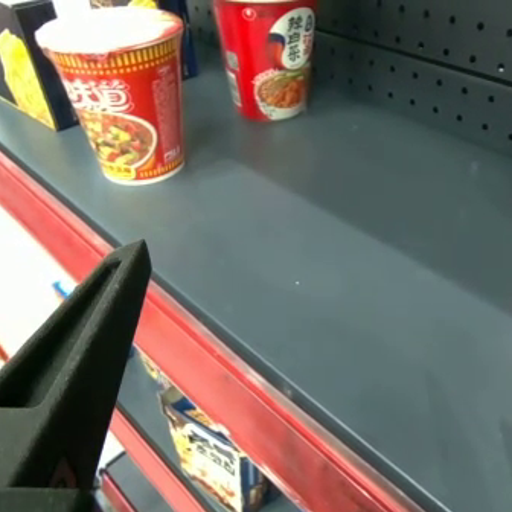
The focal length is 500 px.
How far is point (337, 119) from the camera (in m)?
0.452
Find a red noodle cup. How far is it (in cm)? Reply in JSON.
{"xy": [265, 25], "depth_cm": 38.9}
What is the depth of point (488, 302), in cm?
28.4
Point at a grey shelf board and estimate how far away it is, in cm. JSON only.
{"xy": [332, 229], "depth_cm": 33.6}
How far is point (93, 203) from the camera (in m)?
0.367
